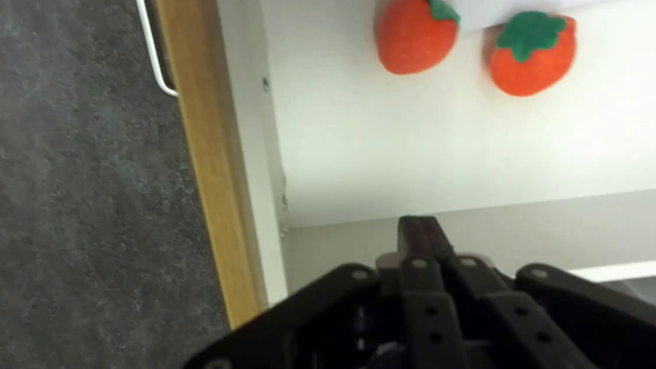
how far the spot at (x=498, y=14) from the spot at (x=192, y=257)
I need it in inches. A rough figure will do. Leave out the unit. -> 44
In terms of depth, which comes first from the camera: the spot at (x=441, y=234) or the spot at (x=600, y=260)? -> spot at (x=441, y=234)
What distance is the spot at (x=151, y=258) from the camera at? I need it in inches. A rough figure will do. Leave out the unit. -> 48
